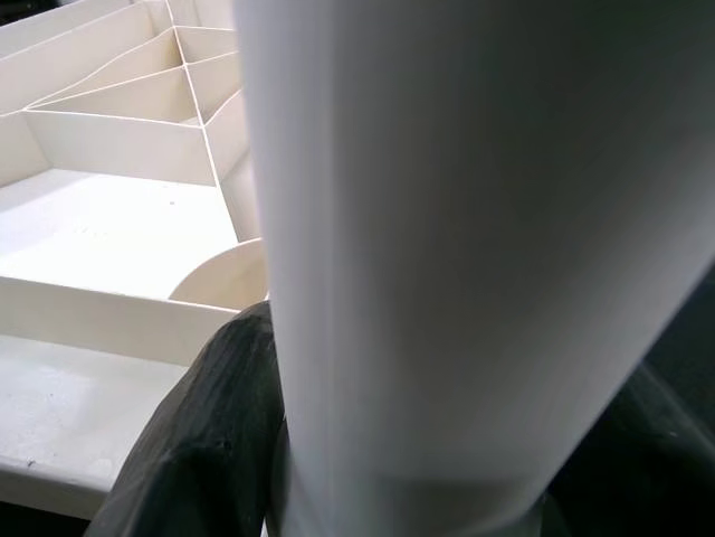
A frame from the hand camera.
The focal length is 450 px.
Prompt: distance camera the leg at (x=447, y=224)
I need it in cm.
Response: 4.8cm

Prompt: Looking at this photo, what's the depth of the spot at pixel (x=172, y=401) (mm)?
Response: 61mm

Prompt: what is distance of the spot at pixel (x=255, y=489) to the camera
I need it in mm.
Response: 61mm

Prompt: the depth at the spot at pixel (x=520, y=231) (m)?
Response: 0.047m

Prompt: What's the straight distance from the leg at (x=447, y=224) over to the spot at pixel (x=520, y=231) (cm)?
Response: 0.8cm

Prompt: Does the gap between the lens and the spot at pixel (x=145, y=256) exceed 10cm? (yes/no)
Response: yes

